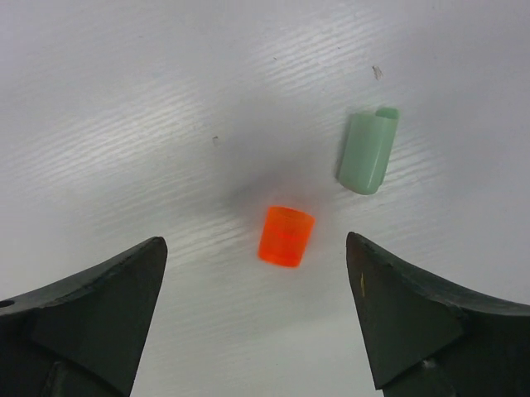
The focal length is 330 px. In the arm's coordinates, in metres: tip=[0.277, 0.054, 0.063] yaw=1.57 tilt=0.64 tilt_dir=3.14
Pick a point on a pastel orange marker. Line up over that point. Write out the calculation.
Pastel orange marker: pixel (287, 227)
Spot straight below the gripper: (257, 216)
Error right in the picture ≈ 0.017 m
Error up in the picture ≈ -0.004 m
Picture right, in the arm's axes = (cos(yaw), sin(yaw)) = (cos(1.57), sin(1.57)) = (0.001, 1.000)
Picture up, in the arm's axes = (-sin(yaw), cos(yaw)) = (-1.000, 0.001)
Move = error right × picture right + error up × picture up = 0.017 × (0.001, 1.000) + (-0.004) × (-1.000, 0.001) = (0.004, 0.017) m
New position = tip + move = (0.277, 0.054) + (0.004, 0.017) = (0.281, 0.071) m
Distance to move = √(0.004² + 0.017²) = 0.017 m
Lined up before moving (within 0.02 m)? 0.017 < 0.02, so yes
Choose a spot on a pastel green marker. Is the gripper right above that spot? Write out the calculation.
Pastel green marker: pixel (361, 173)
Spot straight below the gripper: (257, 216)
Error right in the picture ≈ 0.054 m
Error up in the picture ≈ 0.027 m
Picture right, in the arm's axes = (cos(yaw), sin(yaw)) = (cos(1.57), sin(1.57)) = (0.001, 1.000)
Picture up, in the arm's axes = (-sin(yaw), cos(yaw)) = (-1.000, 0.001)
Move = error right × picture right + error up × picture up = 0.054 × (0.001, 1.000) + 0.027 × (-1.000, 0.001) = (-0.027, 0.054) m
New position = tip + move = (0.277, 0.054) + (-0.027, 0.054) = (0.250, 0.108) m
Distance to move = √((-0.027)² + 0.054²) = 0.060 m
Lined up (within 0.02 m)? 0.060 ≥ 0.02, so no
